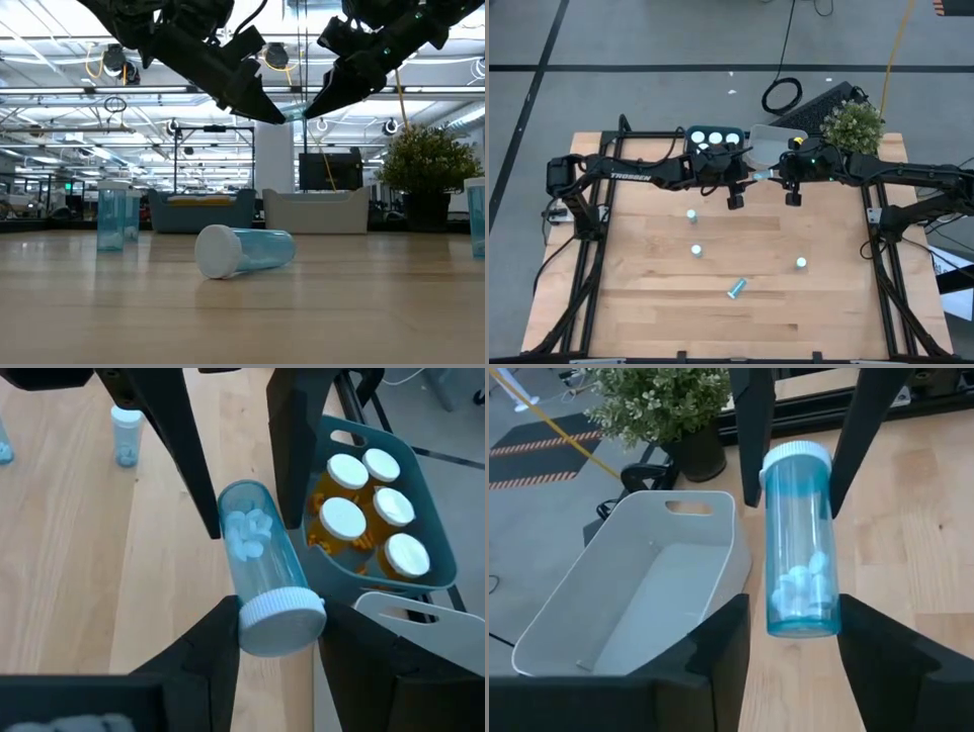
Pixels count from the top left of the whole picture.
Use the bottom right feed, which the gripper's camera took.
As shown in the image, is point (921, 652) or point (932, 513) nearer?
point (921, 652)

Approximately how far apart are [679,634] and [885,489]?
267 millimetres

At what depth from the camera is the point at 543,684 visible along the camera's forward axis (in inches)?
1.47

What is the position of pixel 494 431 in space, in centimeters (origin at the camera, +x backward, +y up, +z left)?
(-371.2, 124.3, 248.8)

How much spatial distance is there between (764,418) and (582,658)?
297mm

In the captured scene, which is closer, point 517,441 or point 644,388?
point 644,388

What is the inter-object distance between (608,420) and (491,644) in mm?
1751

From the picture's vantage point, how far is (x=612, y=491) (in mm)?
2206

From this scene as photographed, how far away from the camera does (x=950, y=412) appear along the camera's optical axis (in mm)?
387

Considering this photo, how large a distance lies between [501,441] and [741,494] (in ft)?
12.90

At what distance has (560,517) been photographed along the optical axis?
7.228 feet

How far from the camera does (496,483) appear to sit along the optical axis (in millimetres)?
2852

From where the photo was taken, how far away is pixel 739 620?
0.278 feet

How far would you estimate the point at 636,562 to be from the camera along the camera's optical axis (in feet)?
1.23

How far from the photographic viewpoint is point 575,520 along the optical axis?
2127 mm

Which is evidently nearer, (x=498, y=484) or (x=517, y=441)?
(x=498, y=484)

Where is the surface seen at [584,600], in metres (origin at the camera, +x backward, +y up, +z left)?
(-0.320, -0.047, 0.136)
